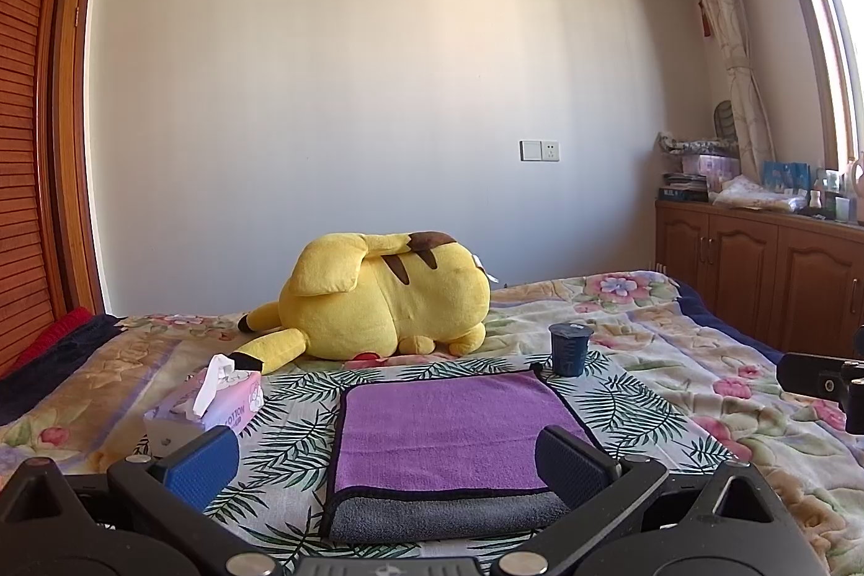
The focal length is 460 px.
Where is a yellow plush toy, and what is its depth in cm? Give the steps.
Location: (356, 294)
Endpoints: (356, 234), (367, 352)
Size in the image = sqrt((367 - 356)^2 + (352 - 234)^2) = 119 px
Real size ≈ 21.3 cm
Depth = focal length * real size / size in the image = 460 * 21.3 / 119 = 82.3 cm
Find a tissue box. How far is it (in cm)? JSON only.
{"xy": [236, 401], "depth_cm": 51.9}
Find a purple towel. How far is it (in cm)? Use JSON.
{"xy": [432, 460], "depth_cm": 46.0}
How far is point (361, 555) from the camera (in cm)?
33.3
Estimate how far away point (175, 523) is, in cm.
6.9
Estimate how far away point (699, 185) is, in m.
1.51
